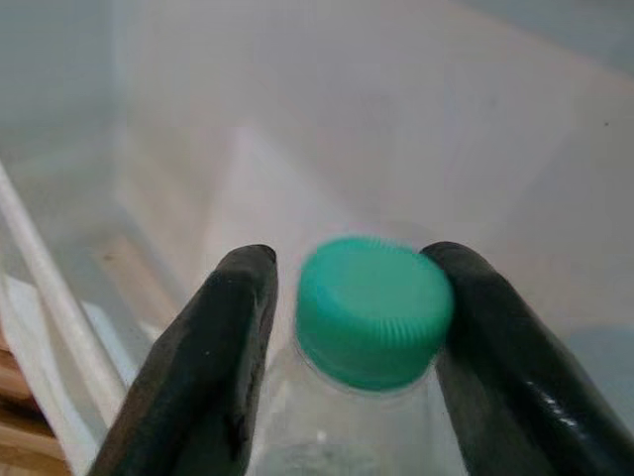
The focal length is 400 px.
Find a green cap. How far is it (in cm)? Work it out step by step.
Location: (371, 310)
Opposite edges: (296, 295), (446, 334)
Size in the image = sqrt((446 - 296)^2 + (334 - 295)^2) = 155 px
Real size ≈ 3.0 cm
Distance from the camera = focal length * real size / size in the image = 400 * 3.0 / 155 = 7.7 cm
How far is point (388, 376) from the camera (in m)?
0.076
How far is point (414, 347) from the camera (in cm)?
7.2
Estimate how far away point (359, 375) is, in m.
0.076
